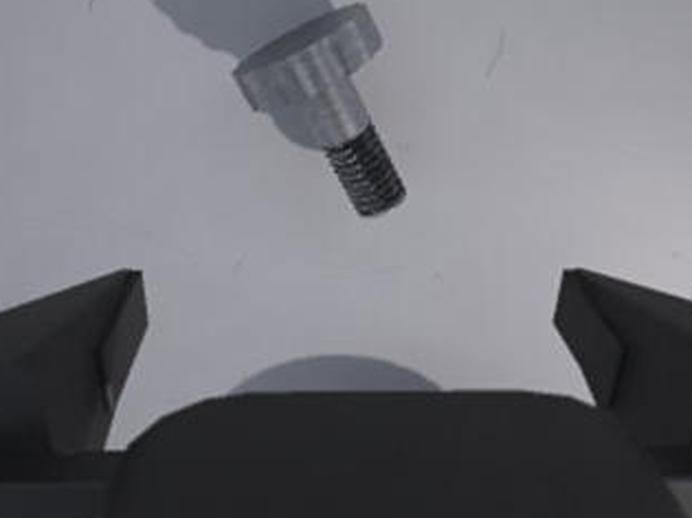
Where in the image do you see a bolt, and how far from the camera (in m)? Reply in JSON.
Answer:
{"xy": [332, 106], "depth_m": 0.174}

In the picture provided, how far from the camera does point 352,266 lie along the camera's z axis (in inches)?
9.73

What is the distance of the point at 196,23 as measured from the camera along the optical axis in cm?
18.9

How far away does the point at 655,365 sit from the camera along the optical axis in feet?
0.329

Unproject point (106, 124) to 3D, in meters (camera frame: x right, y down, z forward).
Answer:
(-0.092, -0.052, 0.207)

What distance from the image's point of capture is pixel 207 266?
0.244m

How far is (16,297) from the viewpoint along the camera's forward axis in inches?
9.78

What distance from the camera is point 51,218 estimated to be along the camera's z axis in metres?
0.228

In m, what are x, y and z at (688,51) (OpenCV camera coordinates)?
(0.124, -0.076, 0.203)

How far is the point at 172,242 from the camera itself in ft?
0.777

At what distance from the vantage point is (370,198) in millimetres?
194
